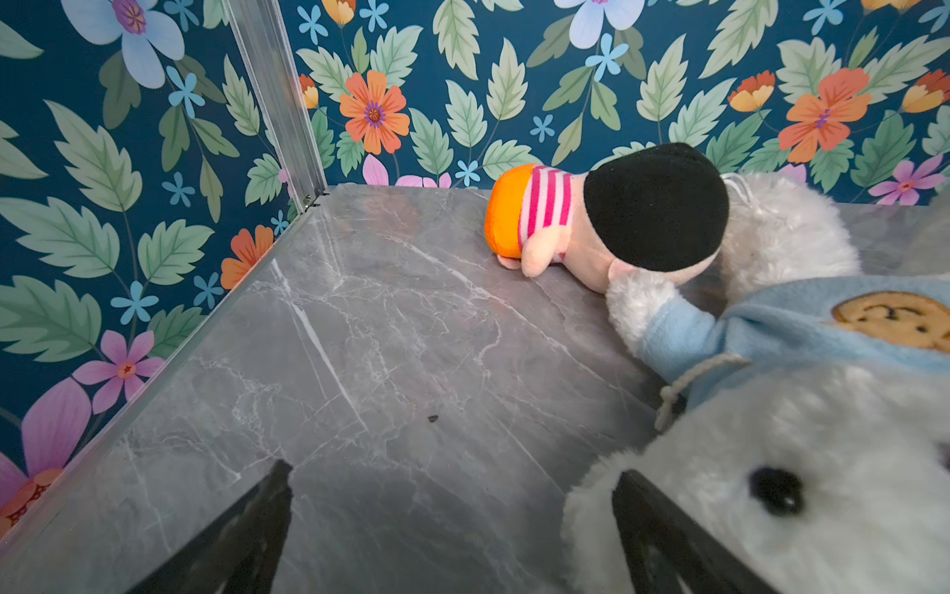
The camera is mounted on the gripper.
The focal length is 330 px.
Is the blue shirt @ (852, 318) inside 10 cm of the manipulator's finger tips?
No.
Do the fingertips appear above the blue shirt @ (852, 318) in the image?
No.
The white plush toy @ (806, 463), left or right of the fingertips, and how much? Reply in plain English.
Measured sideways from the fingers, the position of the white plush toy @ (806, 463) is 0.088 m to the right.
